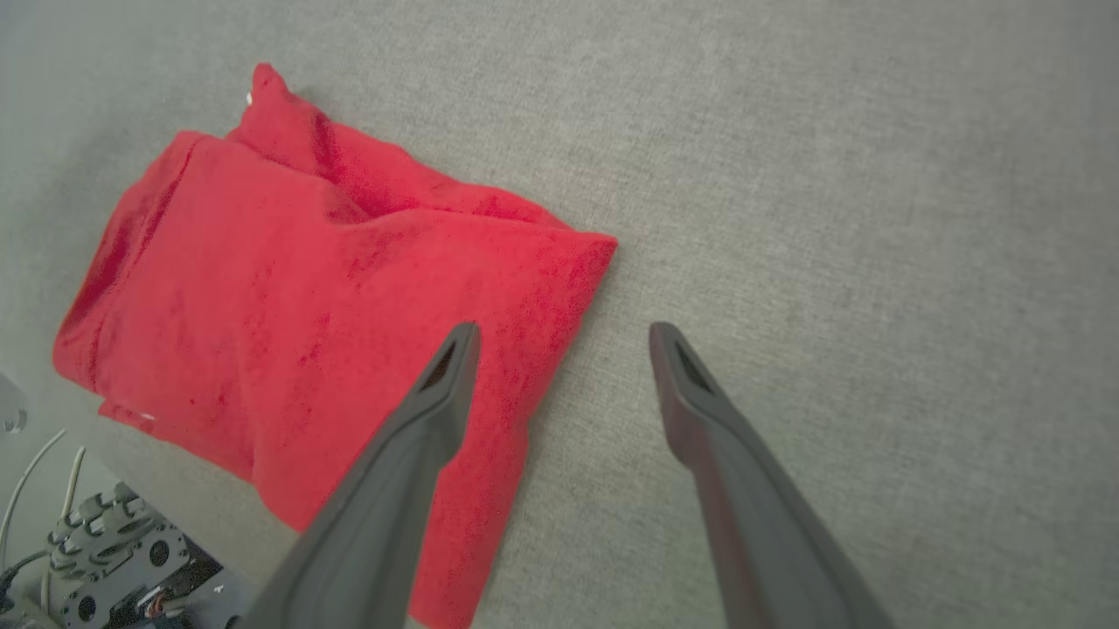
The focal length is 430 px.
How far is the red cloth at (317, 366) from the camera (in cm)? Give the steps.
Real size ≈ 14.8 cm
Endpoints: (256, 489), (420, 163)
Size in pixels = √((420 − 256)² + (489 − 163)²) = 365 px
Depth = focal length × real size / size in pixels = 430 × 14.8 / 365 = 17.4 cm
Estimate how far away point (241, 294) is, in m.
0.167
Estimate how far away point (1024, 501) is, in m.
0.135
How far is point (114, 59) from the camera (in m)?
0.292
